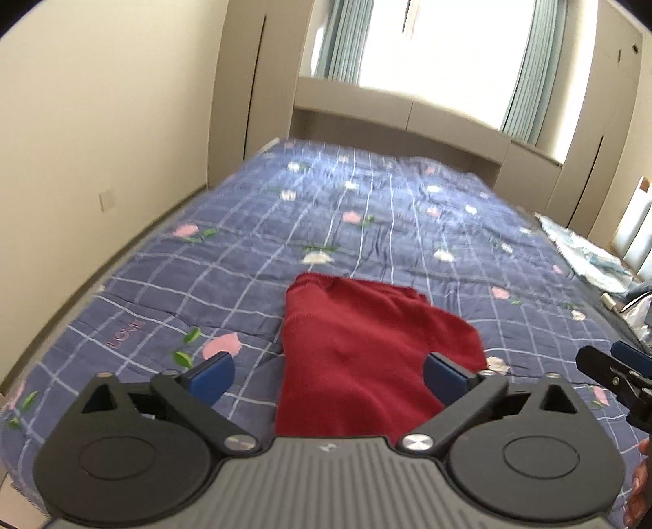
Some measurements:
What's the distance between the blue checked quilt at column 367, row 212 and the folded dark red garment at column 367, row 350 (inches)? 19.0 inches
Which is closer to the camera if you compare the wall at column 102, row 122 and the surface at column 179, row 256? the surface at column 179, row 256
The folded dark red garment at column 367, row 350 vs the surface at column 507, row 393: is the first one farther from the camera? yes
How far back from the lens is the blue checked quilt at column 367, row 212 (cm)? 72.2 centimetres
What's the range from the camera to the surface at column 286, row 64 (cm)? 145.7 centimetres
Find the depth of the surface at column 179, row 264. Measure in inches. 16.4 inches
